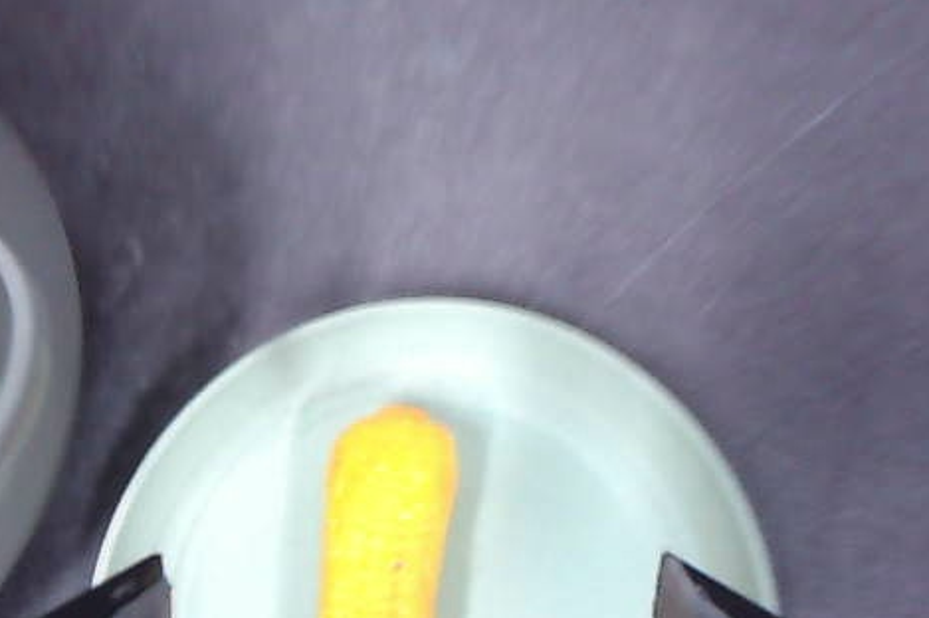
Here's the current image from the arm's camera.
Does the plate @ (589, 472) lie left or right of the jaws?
Right.

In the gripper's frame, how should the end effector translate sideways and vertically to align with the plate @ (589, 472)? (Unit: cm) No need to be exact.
Right: 6 centimetres and down: 5 centimetres.

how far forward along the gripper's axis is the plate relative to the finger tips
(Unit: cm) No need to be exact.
15 centimetres.

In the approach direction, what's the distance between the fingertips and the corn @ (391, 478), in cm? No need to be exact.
12 centimetres.

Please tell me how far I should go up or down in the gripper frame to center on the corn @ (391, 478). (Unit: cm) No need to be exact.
Down: 4 centimetres.

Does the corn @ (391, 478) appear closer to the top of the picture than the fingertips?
Yes.

